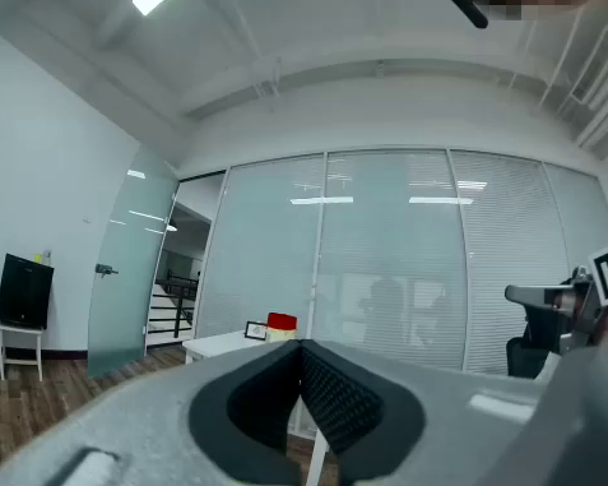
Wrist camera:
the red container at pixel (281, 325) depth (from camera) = 41.7 in
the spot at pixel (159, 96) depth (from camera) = 71.9 in
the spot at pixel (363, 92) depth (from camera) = 70.4 in
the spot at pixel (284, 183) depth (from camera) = 68.4 in
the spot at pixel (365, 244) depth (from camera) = 54.5 in
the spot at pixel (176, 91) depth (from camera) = 75.0 in
